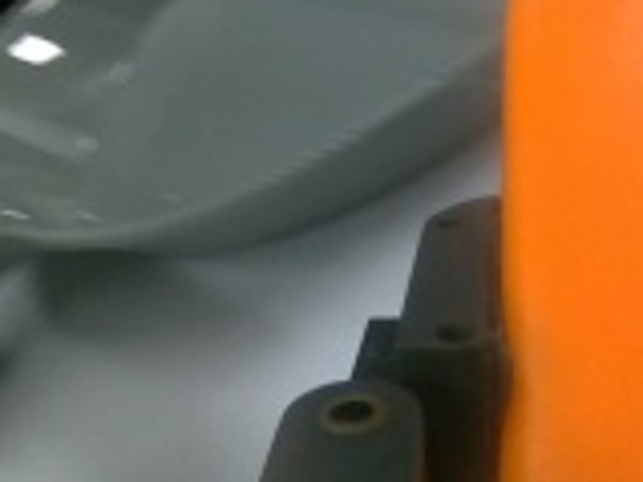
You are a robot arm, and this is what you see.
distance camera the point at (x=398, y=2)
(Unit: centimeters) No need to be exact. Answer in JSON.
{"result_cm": 25}
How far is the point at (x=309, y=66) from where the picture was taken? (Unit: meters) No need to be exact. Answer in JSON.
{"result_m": 0.25}
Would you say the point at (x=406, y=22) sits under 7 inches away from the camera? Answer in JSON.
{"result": false}
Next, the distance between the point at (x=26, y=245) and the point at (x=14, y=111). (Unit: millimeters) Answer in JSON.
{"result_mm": 79}
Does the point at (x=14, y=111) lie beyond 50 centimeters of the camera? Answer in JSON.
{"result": false}
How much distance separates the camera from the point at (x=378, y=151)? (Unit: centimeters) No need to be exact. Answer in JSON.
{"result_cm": 19}
